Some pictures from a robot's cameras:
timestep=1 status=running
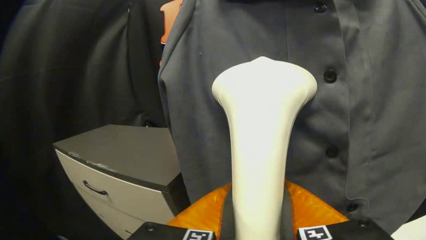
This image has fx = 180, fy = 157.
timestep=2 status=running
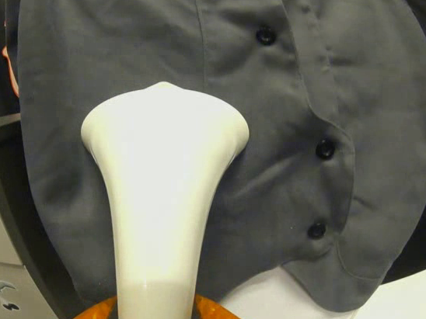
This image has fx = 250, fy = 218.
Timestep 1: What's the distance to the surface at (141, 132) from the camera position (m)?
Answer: 0.573 meters.
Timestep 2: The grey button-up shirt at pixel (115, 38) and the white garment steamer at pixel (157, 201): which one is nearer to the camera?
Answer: The white garment steamer.
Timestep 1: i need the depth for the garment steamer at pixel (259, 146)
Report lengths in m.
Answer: 0.116 meters.
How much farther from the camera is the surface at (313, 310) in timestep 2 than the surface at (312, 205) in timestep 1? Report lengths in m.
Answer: 0.117 meters.
